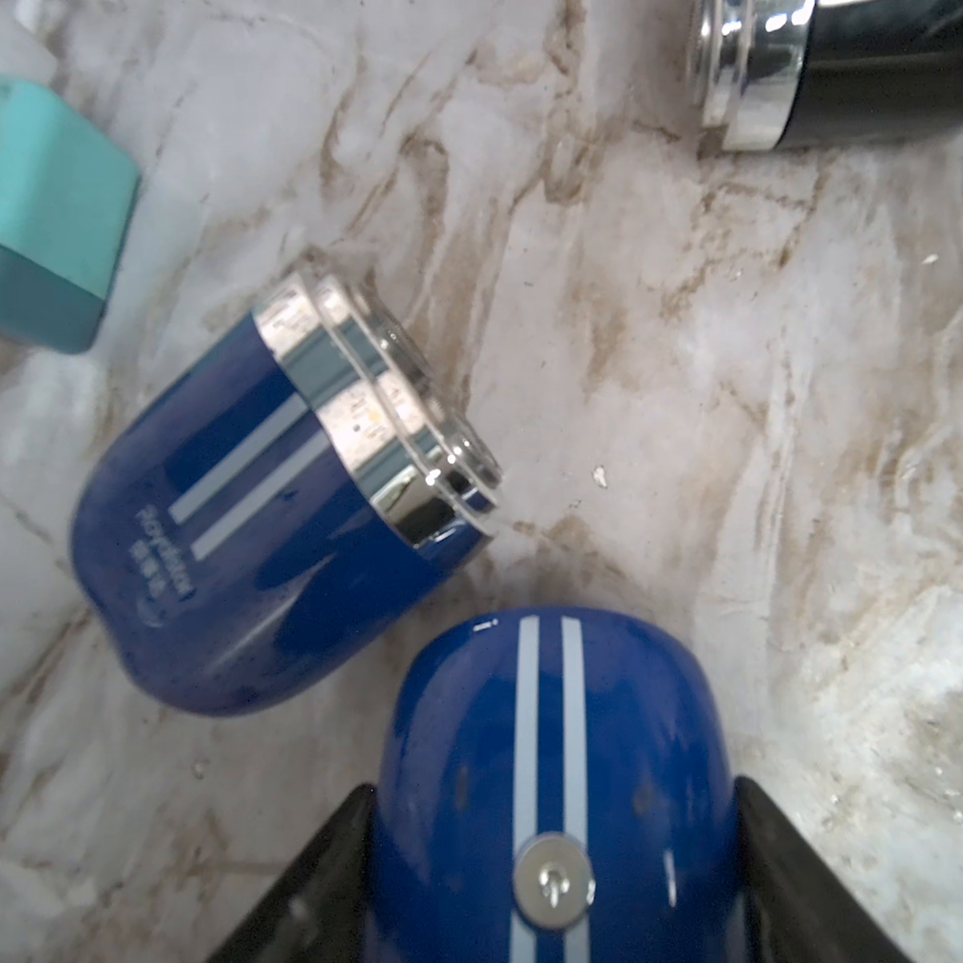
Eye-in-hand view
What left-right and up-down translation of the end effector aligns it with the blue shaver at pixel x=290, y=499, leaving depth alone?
Left 4.0 centimetres and up 5.1 centimetres
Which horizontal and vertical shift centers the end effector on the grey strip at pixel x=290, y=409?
Left 4.1 centimetres and up 6.2 centimetres
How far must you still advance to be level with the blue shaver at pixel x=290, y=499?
~1.1 centimetres
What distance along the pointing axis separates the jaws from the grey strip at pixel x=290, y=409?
~1.8 centimetres
